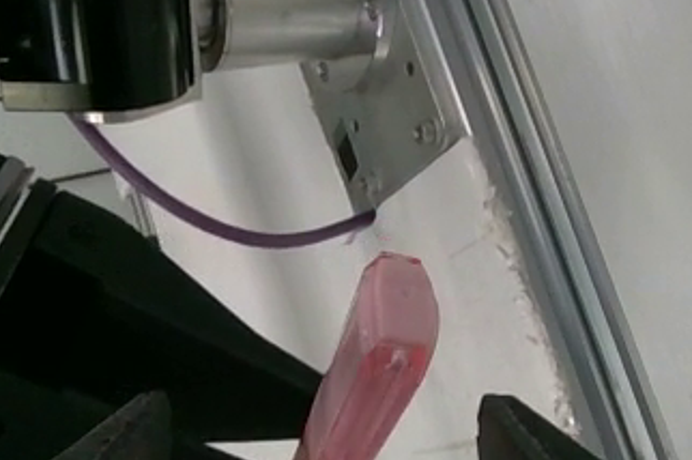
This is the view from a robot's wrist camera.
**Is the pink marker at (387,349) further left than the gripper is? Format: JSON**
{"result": false}

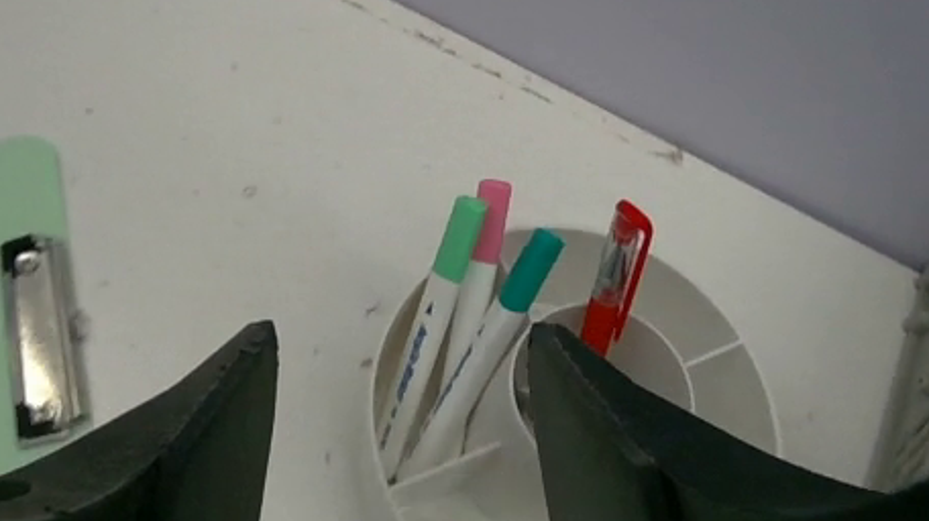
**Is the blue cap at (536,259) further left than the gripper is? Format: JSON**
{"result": false}

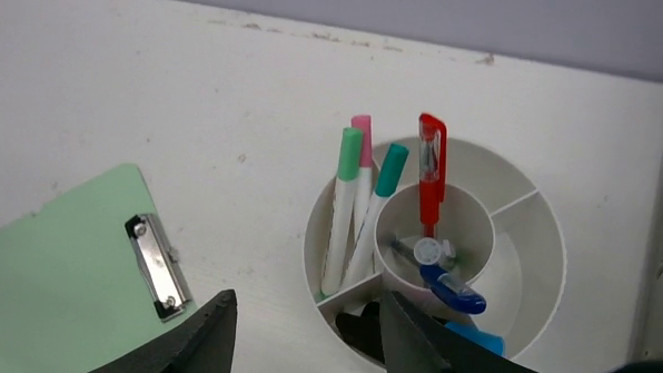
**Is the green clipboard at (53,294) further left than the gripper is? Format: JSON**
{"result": true}

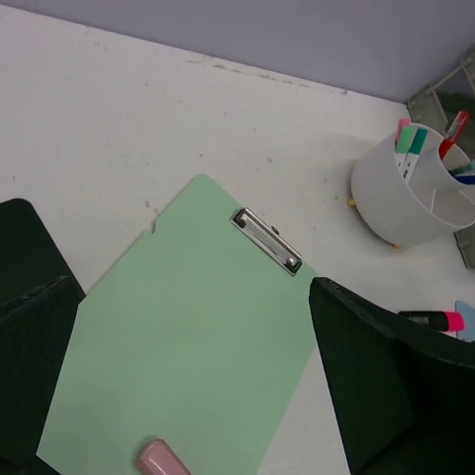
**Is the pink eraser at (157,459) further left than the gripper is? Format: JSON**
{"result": true}

